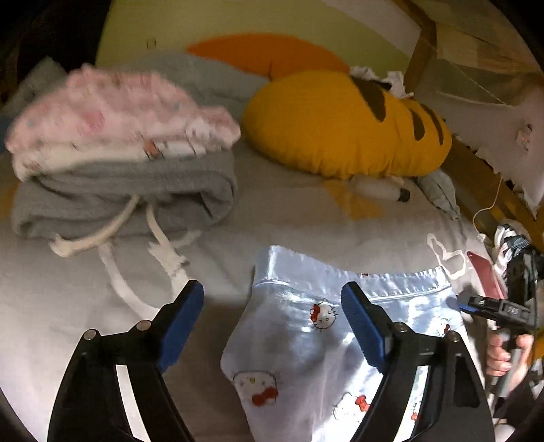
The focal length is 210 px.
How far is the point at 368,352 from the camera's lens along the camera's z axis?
0.229 feet

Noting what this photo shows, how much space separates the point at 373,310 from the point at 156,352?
0.300 ft

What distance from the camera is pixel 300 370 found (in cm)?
11.2

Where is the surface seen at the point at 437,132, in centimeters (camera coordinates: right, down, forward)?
(49.1, -28.0, 42.0)

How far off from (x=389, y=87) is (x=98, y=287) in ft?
2.27

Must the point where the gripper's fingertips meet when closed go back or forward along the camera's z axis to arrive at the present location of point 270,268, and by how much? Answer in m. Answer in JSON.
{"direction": "forward", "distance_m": 0.023}

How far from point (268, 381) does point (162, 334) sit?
0.08 metres

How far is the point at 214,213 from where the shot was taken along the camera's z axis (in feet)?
0.73

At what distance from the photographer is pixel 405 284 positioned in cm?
21.8

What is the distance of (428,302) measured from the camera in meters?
0.20

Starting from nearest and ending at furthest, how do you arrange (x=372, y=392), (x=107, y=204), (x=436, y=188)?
(x=372, y=392) < (x=107, y=204) < (x=436, y=188)

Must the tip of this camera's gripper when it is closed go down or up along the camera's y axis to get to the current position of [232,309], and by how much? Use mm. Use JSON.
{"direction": "down", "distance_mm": 34}

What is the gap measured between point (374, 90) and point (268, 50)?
1.363ft

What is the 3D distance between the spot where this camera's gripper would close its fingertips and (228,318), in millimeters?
59

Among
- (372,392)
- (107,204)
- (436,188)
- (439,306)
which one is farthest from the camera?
(436,188)

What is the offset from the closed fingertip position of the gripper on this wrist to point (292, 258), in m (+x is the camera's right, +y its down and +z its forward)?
(0.018, -0.009, 0.038)

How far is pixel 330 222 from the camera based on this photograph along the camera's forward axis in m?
0.28

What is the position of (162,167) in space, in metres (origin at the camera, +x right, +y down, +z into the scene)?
(-0.102, -0.056, 0.171)

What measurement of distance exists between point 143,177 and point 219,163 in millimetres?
78

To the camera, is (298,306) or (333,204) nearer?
(298,306)

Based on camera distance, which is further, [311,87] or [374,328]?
[311,87]

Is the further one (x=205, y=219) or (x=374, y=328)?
(x=205, y=219)

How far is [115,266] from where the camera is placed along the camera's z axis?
0.15 m

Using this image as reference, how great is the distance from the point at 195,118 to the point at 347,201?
26.8 cm

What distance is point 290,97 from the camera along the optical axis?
10.93 inches

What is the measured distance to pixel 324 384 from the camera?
0.11 m

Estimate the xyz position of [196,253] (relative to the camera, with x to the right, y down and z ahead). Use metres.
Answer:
(-0.073, 0.025, 0.194)
